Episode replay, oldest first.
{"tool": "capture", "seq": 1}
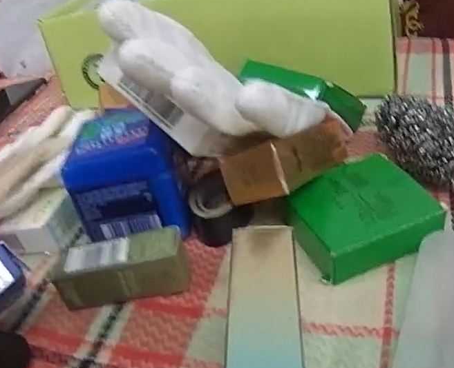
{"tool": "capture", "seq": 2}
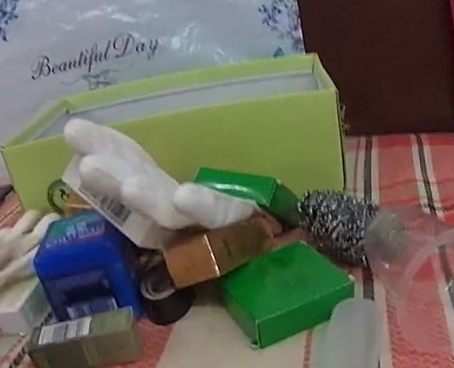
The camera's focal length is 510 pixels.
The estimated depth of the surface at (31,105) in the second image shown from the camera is 62.0 cm.
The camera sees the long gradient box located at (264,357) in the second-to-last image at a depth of 12.7 cm.
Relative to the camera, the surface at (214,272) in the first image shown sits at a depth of 23.8 cm.
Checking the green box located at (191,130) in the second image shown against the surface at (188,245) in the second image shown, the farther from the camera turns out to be the green box located at (191,130) in the second image shown.
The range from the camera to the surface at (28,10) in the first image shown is 57.3 cm.
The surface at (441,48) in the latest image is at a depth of 49.3 cm.
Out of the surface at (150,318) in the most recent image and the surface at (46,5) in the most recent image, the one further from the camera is the surface at (46,5) in the most recent image.
